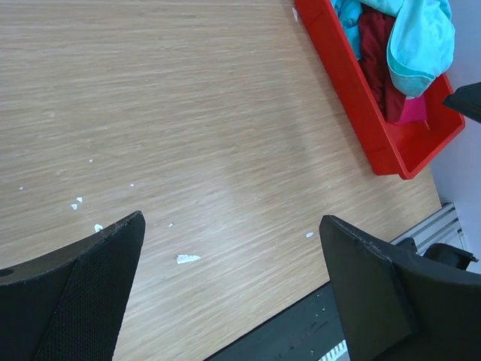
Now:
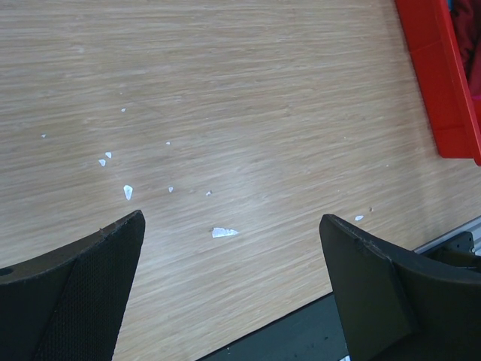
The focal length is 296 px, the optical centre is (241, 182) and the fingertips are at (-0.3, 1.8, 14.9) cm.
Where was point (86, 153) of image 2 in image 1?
[60, 199]
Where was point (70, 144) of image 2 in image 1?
[44, 193]
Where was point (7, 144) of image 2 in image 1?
out of view
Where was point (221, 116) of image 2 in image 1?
[177, 158]
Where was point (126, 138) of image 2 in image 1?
[94, 183]
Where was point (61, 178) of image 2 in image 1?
[37, 223]
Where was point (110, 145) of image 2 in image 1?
[81, 191]
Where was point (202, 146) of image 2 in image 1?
[162, 185]
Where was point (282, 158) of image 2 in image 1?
[235, 188]
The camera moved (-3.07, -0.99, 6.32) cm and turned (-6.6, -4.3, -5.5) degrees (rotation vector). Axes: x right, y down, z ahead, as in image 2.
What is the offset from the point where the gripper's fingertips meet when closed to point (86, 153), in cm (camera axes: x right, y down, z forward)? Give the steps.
Match in image 1: (60, 199)
Lens distortion: small
Without the rotation = (60, 199) rotated by (6.6, 4.3, 5.5) degrees = (90, 149)
Shift in x = 90 - 86 = 4 px, too small to triangulate
Depth ≈ 30.9 cm
Right of the camera = (x - centre x) * depth / focal length = (86 - 241) * 30.9 / 296 = -16.2 cm
Down from the camera = (y - centre y) * depth / focal length = (153 - 182) * 30.9 / 296 = -3.0 cm
Offset = (right, down, depth) - fingertips = (-16.2, -3.0, 30.9) - (-0.3, 1.8, 14.9) = (-15.9, -4.8, 16.0) cm
Between the fingers? no
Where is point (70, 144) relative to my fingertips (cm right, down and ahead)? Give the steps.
Match in image 1: (44, 193)
Lens distortion: small
Without the rotation = (44, 193) rotated by (6.6, 4.3, 5.5) degrees = (75, 142)
Shift in x = 75 - 70 = 5 px, too small to triangulate
Depth ≈ 30.2 cm
Right of the camera ≈ -17.6 cm
Down from the camera ≈ -3.9 cm
Offset = (right, down, depth) - fingertips = (-17.6, -3.9, 30.2) - (-0.3, 1.8, 14.9) = (-17.3, -5.7, 15.3) cm
Between the fingers? no
